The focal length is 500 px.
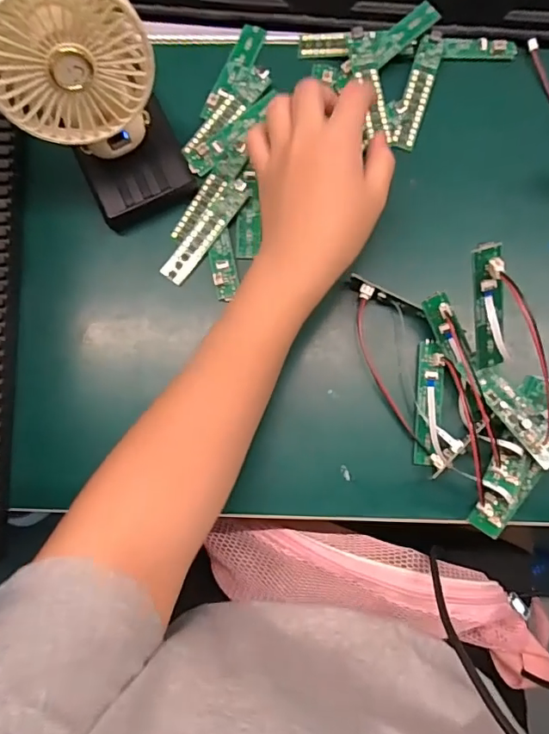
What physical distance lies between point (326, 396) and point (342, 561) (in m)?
0.12

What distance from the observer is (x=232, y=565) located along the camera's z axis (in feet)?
1.29

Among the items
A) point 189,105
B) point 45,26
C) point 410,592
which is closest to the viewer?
point 45,26

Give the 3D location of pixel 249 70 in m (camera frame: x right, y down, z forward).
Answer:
(-0.018, -0.217, 0.382)

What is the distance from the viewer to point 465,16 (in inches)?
14.47

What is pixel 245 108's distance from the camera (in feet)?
1.23

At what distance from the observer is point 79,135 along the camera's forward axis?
0.32 meters

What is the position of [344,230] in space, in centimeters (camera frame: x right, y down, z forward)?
(4.1, -7.9, 29.6)

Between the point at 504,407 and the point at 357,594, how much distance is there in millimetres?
172

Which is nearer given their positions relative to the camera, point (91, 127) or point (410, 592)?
point (91, 127)

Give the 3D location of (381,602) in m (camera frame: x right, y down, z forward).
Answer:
(0.078, 0.172, 0.354)

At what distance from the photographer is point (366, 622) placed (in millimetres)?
355

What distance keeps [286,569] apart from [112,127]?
324 millimetres

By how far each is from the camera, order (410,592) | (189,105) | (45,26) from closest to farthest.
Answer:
(45,26) < (410,592) < (189,105)

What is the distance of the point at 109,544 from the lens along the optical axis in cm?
26.5

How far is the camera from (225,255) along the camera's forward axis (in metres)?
0.36

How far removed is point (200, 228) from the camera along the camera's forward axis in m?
0.36

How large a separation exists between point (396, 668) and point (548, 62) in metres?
0.45

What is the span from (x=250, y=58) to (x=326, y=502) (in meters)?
0.33

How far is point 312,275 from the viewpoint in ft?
0.97

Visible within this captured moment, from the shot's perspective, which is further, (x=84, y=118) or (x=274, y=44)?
(x=274, y=44)

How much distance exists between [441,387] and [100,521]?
9.06 inches
